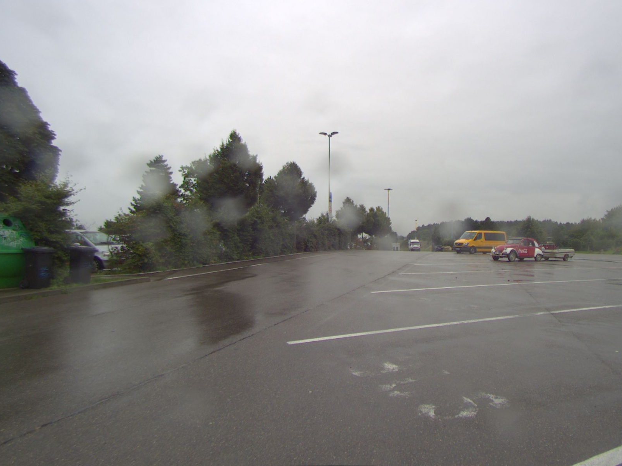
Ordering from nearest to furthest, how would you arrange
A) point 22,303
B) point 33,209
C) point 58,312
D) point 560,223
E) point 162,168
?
1. point 22,303
2. point 33,209
3. point 58,312
4. point 162,168
5. point 560,223

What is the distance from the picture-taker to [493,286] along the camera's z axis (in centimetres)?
1070

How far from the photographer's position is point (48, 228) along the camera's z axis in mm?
10161

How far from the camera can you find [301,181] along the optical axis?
27.4 m

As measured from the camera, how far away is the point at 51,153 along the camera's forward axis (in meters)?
13.5

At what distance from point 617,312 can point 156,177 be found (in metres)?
61.0

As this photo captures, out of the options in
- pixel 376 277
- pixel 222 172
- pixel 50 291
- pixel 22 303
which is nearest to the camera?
pixel 22 303

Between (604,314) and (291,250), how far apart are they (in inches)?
784

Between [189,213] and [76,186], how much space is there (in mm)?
6592

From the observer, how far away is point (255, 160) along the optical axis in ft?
68.1

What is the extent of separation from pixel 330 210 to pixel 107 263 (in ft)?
79.5

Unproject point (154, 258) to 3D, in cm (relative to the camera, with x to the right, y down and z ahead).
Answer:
(-583, 91, 1471)

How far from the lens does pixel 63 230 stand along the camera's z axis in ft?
34.7

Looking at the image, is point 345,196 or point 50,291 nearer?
point 50,291

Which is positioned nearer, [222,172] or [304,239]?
[222,172]

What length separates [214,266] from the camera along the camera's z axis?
17968mm

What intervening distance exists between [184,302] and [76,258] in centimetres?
676

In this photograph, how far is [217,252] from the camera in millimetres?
19088

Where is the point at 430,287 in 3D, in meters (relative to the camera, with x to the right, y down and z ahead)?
(3.35, 1.45, 10.49)

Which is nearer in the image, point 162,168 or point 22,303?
point 22,303

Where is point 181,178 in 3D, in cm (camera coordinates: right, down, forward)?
(-2202, -902, 6714)

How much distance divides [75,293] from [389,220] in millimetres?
52365

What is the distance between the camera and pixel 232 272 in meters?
19.6
